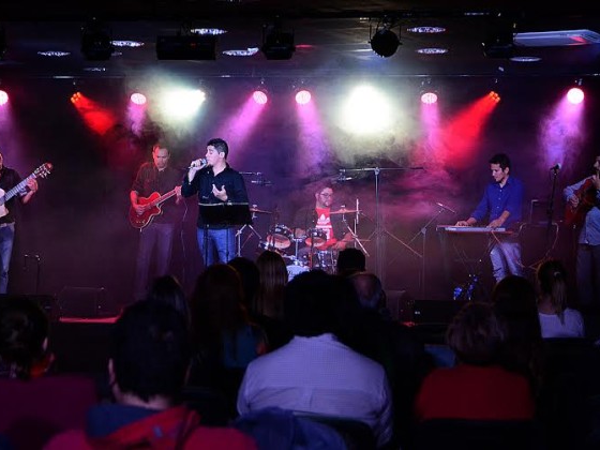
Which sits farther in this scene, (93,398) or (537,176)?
(537,176)

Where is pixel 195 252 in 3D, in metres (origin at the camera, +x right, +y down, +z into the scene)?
(-1.68, 0.44, 15.03)

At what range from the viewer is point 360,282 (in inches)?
238

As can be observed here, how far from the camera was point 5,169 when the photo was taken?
12105 millimetres

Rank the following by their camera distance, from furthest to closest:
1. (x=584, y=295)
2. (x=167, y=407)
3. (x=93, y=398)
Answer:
(x=584, y=295), (x=93, y=398), (x=167, y=407)

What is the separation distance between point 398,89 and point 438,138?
101 cm

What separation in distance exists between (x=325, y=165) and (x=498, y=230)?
3.62m

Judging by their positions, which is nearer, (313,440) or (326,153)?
(313,440)

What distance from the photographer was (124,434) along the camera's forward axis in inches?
93.2

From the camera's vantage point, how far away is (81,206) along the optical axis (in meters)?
15.1

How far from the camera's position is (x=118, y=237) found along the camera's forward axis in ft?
49.5

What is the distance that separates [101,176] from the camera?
15144 mm

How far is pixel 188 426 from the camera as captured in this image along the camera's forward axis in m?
2.44

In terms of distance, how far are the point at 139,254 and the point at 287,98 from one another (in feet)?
12.1

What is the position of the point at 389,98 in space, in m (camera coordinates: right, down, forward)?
(1.42, -2.01, 14.81)

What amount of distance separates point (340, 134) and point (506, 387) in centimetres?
1116

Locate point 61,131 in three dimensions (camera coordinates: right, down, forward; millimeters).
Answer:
(-3858, -1517, 15082)

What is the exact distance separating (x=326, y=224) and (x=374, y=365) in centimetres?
1006

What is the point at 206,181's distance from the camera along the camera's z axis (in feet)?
37.5

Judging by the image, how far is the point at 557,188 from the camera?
1461 centimetres

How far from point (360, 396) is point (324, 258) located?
32.3 feet

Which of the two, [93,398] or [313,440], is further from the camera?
[93,398]

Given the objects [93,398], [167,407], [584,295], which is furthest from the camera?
[584,295]
